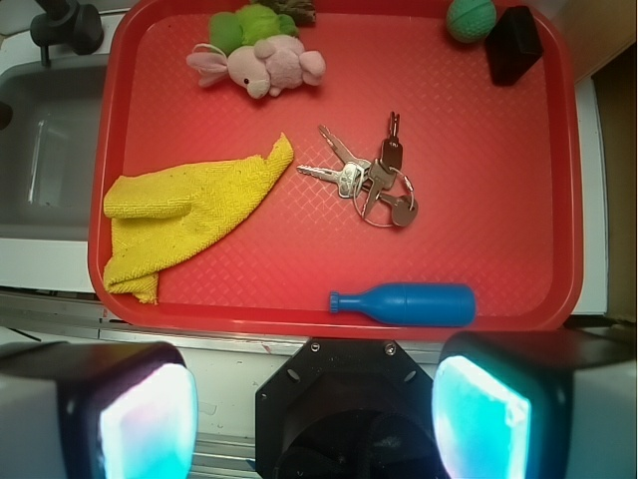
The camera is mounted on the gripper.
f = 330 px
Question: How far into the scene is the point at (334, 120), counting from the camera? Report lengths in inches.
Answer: 11.0in

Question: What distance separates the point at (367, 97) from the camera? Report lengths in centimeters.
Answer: 28.1cm

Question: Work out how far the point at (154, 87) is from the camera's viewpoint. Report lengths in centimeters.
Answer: 28.8cm

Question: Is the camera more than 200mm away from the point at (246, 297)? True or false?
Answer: true

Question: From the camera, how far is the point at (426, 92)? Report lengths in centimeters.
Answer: 27.9cm

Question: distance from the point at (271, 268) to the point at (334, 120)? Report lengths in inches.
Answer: 5.4in

